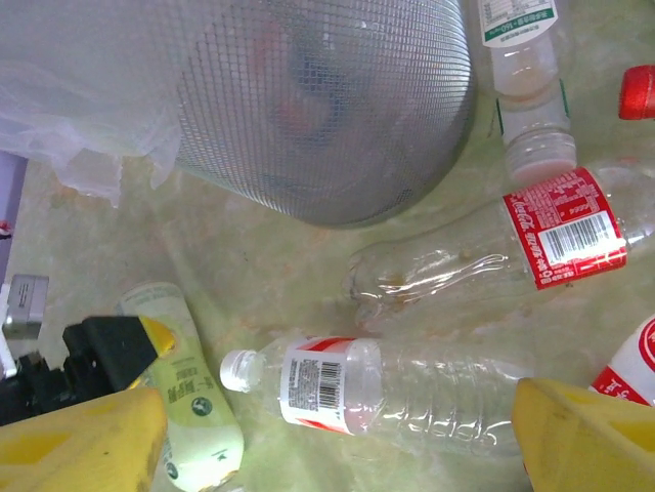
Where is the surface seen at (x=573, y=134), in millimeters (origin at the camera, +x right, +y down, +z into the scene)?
(170, -78, 275)

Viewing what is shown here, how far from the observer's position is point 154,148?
16.8cm

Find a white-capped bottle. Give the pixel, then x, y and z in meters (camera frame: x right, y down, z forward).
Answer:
(358, 383), at (0.017, 0.084, 0.245)

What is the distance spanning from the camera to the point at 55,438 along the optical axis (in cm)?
7.0

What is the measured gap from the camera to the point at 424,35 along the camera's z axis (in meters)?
0.206

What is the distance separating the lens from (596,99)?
27.4 cm

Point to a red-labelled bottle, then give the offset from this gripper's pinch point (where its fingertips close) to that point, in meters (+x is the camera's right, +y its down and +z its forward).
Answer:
(491, 256), offset (0.095, -0.030, 0.147)

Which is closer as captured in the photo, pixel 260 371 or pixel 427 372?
pixel 427 372

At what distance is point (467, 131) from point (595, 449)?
27.7 centimetres

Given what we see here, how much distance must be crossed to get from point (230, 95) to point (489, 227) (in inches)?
6.53

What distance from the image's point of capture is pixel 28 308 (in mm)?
288

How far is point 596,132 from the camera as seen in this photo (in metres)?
0.269

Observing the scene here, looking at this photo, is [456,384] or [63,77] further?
[456,384]

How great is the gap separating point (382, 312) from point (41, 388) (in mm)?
229

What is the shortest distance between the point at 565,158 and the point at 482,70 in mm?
94

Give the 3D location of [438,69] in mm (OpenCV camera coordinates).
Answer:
(63, -104, 232)

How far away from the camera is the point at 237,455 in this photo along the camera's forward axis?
0.326 metres

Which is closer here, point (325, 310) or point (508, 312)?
point (508, 312)

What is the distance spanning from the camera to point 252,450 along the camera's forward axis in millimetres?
339
